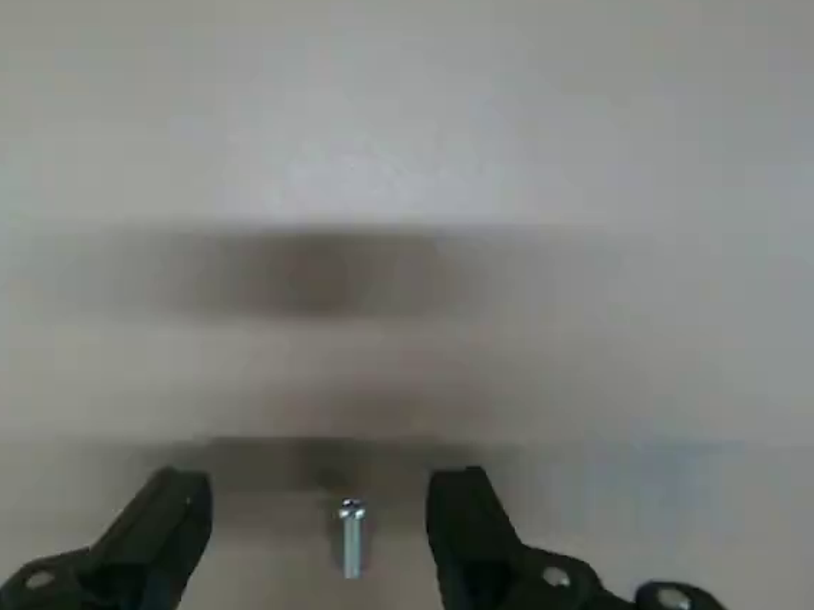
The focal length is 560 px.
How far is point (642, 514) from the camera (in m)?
0.196
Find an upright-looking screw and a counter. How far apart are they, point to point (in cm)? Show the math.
Upright-looking screw: pixel (351, 540), depth ≈ 19.5 cm
Counter: pixel (327, 146), depth ≈ 17.9 cm
Gap across the image ≈ 13.4 cm
Depth gap = 19.5 - 17.9 = 1.6 cm
Total distance = sqrt(gap across the image^2 + depth gap^2) = sqrt(13.4^2 + 1.6^2) = 13.5 cm
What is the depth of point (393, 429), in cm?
19.2
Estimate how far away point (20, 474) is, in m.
0.193
